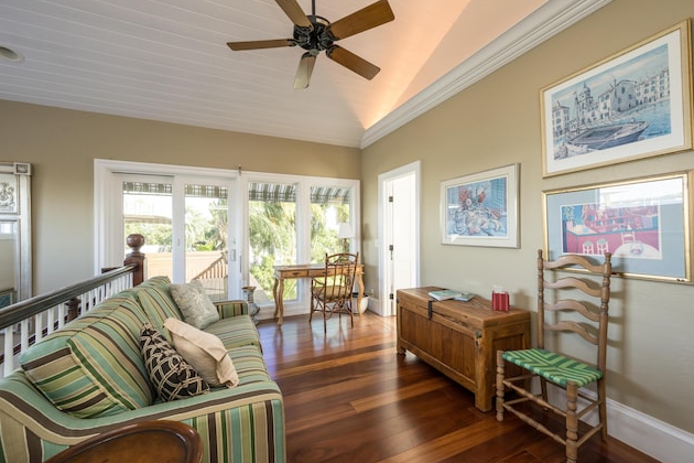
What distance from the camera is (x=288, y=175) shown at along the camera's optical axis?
4.27 meters

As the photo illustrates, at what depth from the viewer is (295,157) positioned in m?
4.33

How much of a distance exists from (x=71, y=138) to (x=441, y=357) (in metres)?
4.63

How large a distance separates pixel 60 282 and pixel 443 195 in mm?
4426

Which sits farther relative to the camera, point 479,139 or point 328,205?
point 328,205

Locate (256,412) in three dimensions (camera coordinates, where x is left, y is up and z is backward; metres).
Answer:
(0.36, -0.71, -1.09)

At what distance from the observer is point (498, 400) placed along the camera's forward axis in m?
1.88

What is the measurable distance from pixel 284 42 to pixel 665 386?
319 centimetres

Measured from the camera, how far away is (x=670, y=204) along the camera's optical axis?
1.47 metres

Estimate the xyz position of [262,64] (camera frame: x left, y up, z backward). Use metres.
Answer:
(0.93, 1.84, -3.05)

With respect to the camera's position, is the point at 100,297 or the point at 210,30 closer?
the point at 100,297

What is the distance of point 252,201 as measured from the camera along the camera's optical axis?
13.6 feet

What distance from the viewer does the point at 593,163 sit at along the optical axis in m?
1.77

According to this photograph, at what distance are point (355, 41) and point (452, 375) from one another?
3.30 metres

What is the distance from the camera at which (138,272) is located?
8.64ft

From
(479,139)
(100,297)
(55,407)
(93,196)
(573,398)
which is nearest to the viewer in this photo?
(55,407)

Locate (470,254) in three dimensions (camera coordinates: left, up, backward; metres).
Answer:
(-1.20, -0.22, -2.68)

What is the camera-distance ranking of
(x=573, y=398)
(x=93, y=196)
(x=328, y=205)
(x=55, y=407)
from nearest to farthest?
1. (x=55, y=407)
2. (x=573, y=398)
3. (x=93, y=196)
4. (x=328, y=205)

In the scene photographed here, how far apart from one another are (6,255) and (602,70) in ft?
17.9

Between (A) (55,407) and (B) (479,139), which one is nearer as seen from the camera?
(A) (55,407)

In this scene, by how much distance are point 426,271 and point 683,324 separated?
198 centimetres

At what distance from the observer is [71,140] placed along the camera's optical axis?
10.6 ft

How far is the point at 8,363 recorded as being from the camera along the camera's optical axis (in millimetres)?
1100
